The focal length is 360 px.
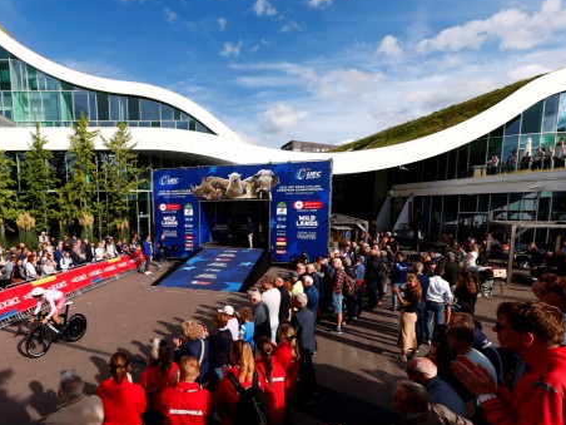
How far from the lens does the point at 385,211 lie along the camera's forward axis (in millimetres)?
30743

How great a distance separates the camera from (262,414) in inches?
125

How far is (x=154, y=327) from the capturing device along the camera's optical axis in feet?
27.4

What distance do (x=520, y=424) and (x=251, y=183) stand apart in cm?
1554

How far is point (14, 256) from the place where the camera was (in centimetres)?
1115

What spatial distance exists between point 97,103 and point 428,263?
2579 cm

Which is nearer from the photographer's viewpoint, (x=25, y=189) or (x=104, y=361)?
(x=104, y=361)

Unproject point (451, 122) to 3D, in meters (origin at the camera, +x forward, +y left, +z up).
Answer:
(29.02, -11.39, 6.24)

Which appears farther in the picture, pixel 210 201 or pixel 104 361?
pixel 210 201

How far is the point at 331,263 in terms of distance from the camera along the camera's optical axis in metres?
9.90

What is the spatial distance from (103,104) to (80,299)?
19793 millimetres

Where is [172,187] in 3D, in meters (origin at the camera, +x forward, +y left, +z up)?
(18.04, 5.90, 1.26)

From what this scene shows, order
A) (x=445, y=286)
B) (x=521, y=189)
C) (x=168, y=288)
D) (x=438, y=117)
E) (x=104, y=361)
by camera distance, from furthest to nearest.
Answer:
(x=438, y=117) → (x=521, y=189) → (x=168, y=288) → (x=445, y=286) → (x=104, y=361)

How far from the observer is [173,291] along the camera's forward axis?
12205 millimetres

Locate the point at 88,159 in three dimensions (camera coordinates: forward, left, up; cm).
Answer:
(1801, 1059, 282)

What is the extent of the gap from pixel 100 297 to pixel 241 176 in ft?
29.4

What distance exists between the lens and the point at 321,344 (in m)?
7.87

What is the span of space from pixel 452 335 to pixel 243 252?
43.7 feet

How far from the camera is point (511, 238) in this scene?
1500 centimetres

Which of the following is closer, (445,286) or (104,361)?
(104,361)

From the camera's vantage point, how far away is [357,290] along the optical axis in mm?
9653

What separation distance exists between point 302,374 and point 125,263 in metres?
11.9

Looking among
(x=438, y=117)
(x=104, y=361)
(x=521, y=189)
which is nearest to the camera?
(x=104, y=361)
